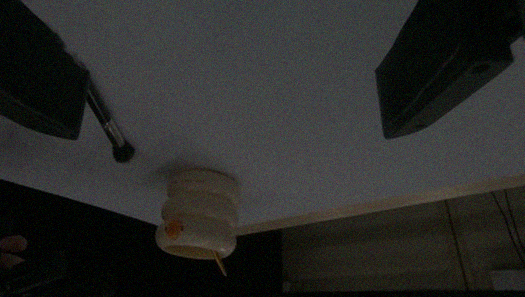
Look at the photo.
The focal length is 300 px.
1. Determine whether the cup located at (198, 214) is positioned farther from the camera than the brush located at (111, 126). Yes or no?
Yes
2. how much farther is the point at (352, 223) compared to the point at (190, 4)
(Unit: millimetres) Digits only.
1456
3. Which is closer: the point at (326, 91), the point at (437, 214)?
point at (326, 91)
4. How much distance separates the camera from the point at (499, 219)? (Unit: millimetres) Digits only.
1206
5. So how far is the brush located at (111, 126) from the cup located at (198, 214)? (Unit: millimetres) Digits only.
138
